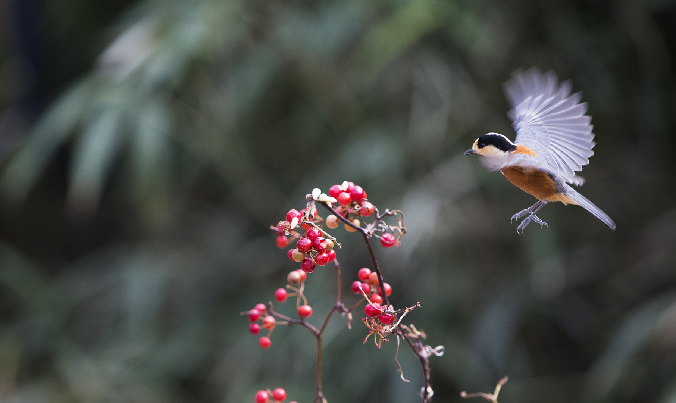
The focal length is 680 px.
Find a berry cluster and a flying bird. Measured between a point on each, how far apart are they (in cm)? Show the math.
Berry cluster: pixel (374, 304), depth ≈ 41.5 cm
Flying bird: pixel (543, 143), depth ≈ 49.4 cm
Offset across the image ≈ 16.4 cm
Depth offset = 49.4 - 41.5 = 7.9 cm
Straight-line distance = sqrt(offset across the image^2 + depth offset^2) = sqrt(16.4^2 + 7.9^2) = 18.2 cm
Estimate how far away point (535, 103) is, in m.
0.520
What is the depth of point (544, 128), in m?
0.501
